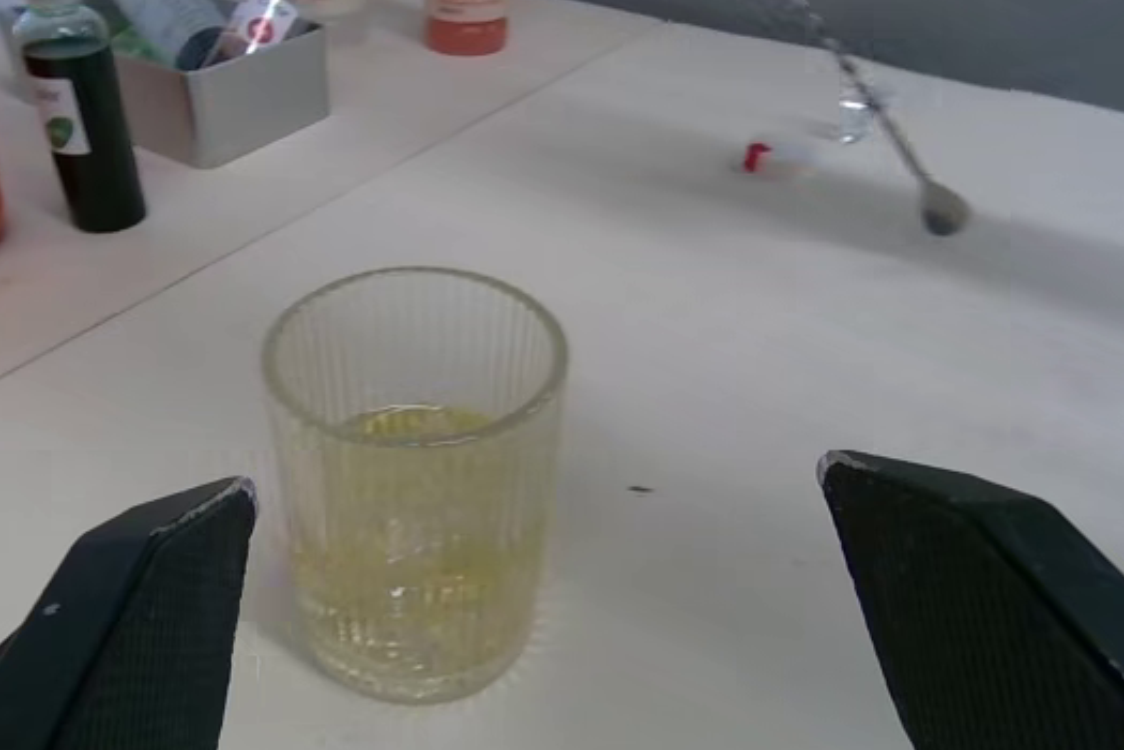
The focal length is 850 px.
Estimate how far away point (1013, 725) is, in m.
0.07
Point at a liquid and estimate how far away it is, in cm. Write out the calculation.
Pixel: (416, 635)
Edges: (296, 570), (540, 570)
Apparent span = 540 - 296 = 244 px
Actual span ≈ 6.4 cm
Distance from the camera = focal length * actual span / apparent span = 850 * 6.4 / 244 = 22.3 cm
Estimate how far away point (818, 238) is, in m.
0.42
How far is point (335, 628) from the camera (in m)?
0.22
